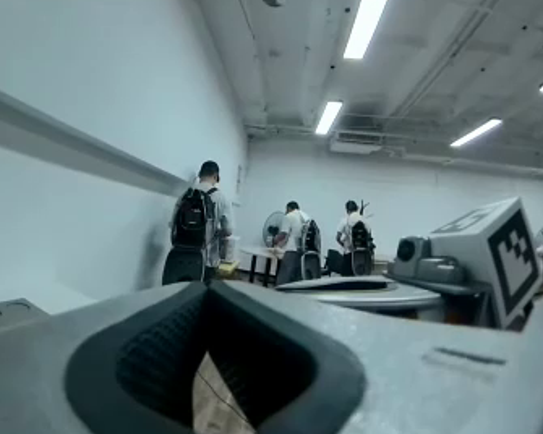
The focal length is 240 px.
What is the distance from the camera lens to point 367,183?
17.355 feet

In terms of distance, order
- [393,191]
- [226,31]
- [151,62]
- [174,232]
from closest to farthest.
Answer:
[151,62], [174,232], [226,31], [393,191]

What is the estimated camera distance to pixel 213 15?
1.868 m

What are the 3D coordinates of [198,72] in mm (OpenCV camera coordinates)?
(-638, -1354, 1951)

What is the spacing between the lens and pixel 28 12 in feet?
1.169

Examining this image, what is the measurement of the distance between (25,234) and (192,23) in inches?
81.00

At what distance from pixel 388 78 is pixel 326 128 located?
1.255 m

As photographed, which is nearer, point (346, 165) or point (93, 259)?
point (93, 259)

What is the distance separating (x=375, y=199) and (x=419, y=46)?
318.3 centimetres

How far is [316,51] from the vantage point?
2.739 m

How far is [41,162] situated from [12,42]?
526 mm

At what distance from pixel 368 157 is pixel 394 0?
142.42 inches

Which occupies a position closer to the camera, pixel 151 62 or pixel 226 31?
pixel 151 62

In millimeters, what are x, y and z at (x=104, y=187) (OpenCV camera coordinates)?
(-950, -145, 1188)

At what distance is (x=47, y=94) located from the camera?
0.557 meters

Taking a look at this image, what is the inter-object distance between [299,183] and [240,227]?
152.8 cm

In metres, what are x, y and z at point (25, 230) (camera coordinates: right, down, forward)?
(-0.993, 0.111, 0.703)

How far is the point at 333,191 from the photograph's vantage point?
5.266 m

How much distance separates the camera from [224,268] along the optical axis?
7.994ft

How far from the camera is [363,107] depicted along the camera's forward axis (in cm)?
424.5

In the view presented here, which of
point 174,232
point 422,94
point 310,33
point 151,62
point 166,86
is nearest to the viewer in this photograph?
point 151,62

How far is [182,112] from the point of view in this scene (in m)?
1.747

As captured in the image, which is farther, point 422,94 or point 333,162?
point 333,162
